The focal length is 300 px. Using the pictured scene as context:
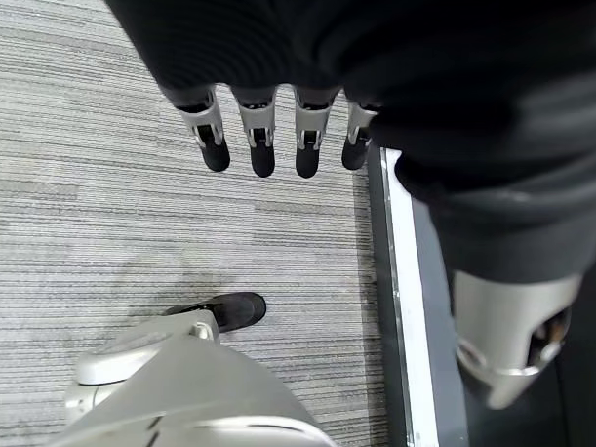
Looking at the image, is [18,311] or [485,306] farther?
[18,311]

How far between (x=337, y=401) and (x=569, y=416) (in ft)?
1.37

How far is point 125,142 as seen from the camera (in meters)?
0.60

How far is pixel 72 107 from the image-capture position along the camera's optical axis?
58.8 cm

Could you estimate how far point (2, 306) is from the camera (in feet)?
1.58

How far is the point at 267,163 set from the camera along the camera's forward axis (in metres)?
0.20

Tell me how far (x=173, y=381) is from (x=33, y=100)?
67.7 cm

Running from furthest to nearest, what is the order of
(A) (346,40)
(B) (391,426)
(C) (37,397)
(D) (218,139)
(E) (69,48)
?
(E) (69,48), (B) (391,426), (C) (37,397), (D) (218,139), (A) (346,40)

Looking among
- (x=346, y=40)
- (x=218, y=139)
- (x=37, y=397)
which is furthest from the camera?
(x=37, y=397)

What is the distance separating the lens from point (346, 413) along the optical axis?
0.58 meters

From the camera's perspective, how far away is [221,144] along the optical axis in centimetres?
16.4

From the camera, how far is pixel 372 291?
66.2cm

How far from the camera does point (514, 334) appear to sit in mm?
59

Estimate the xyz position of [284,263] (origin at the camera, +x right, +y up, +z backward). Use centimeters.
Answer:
(-2.9, -8.2, -62.4)

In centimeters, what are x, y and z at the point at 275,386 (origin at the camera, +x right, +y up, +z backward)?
(-1.0, -7.5, -13.7)

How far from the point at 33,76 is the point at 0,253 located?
0.33 m

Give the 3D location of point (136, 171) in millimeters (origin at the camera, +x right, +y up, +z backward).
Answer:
(-306, 98, -589)

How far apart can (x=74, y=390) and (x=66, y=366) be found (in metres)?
0.34

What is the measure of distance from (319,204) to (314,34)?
2.065 ft

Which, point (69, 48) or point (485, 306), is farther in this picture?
point (69, 48)

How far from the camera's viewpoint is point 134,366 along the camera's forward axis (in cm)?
23.7

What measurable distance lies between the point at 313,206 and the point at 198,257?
0.861ft
